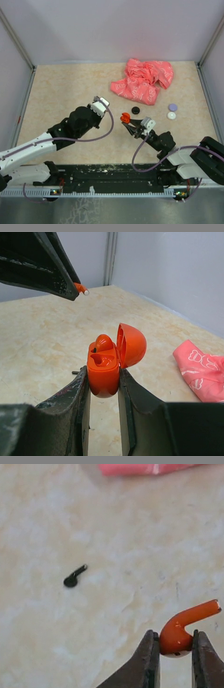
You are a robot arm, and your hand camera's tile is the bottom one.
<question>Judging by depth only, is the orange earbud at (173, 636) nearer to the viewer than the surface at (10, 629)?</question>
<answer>Yep</answer>
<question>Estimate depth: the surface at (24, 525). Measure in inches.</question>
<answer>17.8 in</answer>
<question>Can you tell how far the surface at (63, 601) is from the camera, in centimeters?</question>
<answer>39.6 cm</answer>
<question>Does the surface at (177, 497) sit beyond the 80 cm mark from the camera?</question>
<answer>Nope</answer>
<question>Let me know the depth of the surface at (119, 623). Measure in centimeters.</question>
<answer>36.4 cm</answer>
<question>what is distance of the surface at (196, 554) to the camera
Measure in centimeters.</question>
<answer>36.2 cm</answer>
